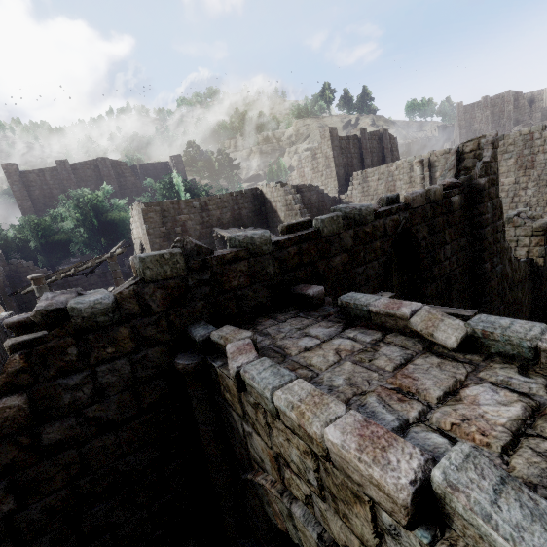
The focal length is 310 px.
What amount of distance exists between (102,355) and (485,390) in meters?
3.86

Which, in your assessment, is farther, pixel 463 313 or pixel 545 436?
pixel 463 313

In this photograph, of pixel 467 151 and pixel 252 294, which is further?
pixel 467 151

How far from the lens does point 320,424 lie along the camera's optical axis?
1.87 m

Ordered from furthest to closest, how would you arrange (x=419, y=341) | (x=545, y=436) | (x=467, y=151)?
(x=467, y=151), (x=419, y=341), (x=545, y=436)

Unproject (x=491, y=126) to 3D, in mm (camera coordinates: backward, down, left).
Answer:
(-69502, -33407, -49485)

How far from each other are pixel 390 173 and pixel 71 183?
3641cm

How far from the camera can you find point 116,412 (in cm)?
381

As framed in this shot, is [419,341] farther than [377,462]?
Yes

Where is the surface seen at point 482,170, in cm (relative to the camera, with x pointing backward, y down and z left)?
(-869, -291, -595)

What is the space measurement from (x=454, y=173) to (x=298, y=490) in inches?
414

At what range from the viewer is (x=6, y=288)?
2510cm

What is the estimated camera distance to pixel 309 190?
102 ft

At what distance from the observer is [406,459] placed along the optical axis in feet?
4.93

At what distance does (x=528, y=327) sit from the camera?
244 centimetres

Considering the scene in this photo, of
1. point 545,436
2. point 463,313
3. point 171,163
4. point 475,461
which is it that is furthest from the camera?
point 171,163

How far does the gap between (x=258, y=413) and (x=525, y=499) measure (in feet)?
6.45

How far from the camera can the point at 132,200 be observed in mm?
42373

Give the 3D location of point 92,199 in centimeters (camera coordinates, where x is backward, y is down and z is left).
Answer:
(-3289, -755, 1833)

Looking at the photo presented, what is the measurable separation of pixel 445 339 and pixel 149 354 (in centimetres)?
341

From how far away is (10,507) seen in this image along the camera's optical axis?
328 cm

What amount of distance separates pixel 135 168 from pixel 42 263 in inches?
1055

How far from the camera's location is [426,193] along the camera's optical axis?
25.2 ft
